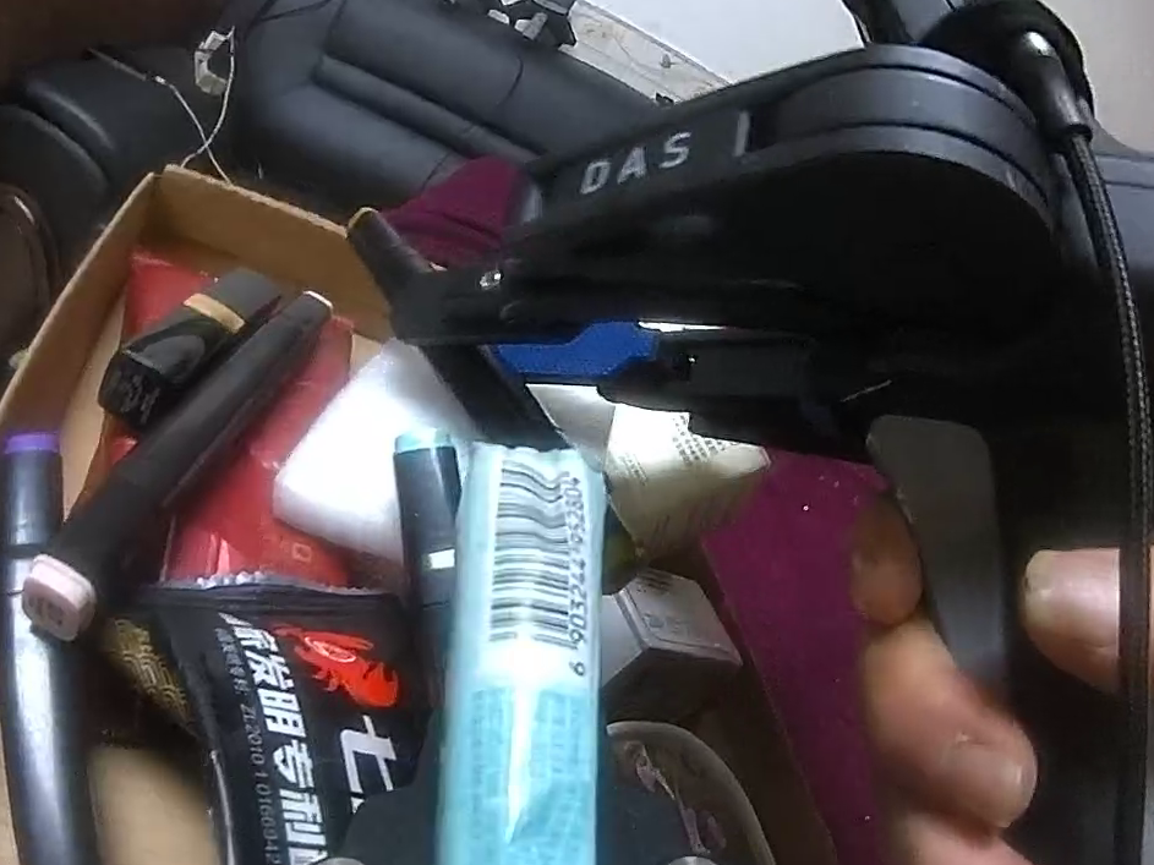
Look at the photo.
[request] Would it be wrong to deny that the pink cap near (x=59, y=598) is to the right of the red crayfish, from the camera's perspective?
A) yes
B) no
[reply] B
[request] If the pink cap near (x=59, y=598) is going to bump into the red crayfish by moving sideways, it has to move which way in the picture, right or left?
A) right
B) left
[reply] A
[request] Moving sideways, through which edge could the purple cap near (x=31, y=443) leave the frame only after the longer trip: right or left?
A) right
B) left
[reply] A
[request] For which would a laser rangefinder at the camera measure a shorter light flight time: the pink cap near (x=59, y=598) or the teal cap near (x=430, y=518)?
A) the teal cap
B) the pink cap
[reply] B
[request] To swap the places of the purple cap near (x=31, y=443) and the barcode, which way in the image must the barcode move, left or right?
A) right
B) left
[reply] B
